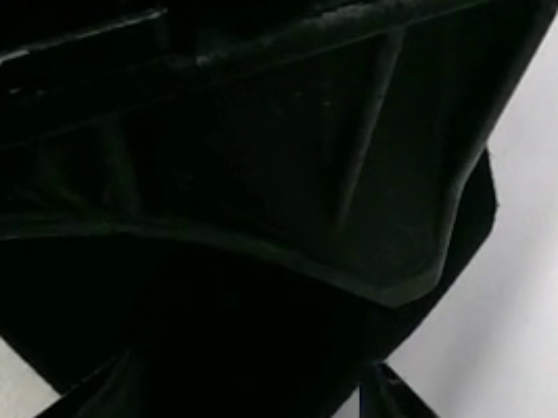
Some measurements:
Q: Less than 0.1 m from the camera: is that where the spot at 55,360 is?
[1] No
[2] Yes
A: [1] No
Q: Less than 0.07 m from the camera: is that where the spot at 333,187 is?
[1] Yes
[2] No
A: [2] No
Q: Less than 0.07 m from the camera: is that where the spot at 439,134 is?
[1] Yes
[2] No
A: [2] No
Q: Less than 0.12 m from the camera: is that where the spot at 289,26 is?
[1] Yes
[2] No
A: [1] Yes
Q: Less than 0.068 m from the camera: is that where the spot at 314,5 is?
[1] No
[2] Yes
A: [1] No
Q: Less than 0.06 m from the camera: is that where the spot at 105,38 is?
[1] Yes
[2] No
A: [2] No
